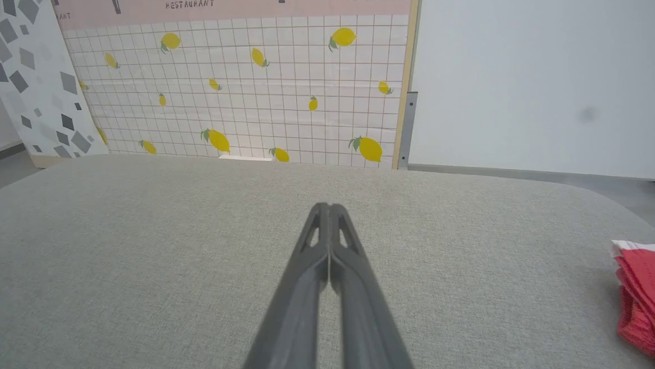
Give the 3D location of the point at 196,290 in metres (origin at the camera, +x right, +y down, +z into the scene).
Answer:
(-0.121, 0.098, 0.251)

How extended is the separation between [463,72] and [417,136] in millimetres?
259

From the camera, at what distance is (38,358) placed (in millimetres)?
201

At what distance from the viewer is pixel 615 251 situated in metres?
0.245

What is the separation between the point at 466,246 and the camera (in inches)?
11.81

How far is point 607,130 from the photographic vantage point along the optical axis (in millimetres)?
943

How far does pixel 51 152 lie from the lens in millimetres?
1277

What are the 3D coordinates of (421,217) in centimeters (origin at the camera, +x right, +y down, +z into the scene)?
(11.5, 4.1, 34.3)

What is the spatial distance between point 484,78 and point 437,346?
96.9cm

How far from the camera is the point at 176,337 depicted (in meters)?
0.216

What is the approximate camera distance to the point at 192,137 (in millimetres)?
1086

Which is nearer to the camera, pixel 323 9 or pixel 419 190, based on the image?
pixel 419 190

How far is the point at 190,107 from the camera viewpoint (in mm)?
1021

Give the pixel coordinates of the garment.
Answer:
(647, 298)

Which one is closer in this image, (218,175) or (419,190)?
(419,190)

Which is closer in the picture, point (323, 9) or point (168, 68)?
point (323, 9)

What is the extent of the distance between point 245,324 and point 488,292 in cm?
21.2

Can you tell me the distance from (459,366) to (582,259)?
201 mm
